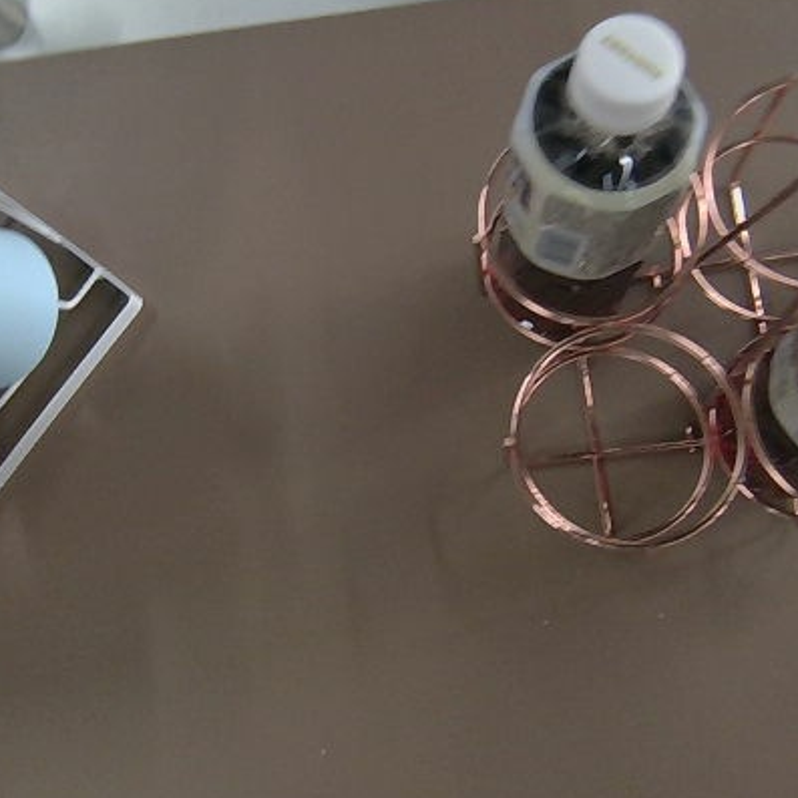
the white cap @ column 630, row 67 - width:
0.035 metres
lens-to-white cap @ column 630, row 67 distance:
0.308 metres
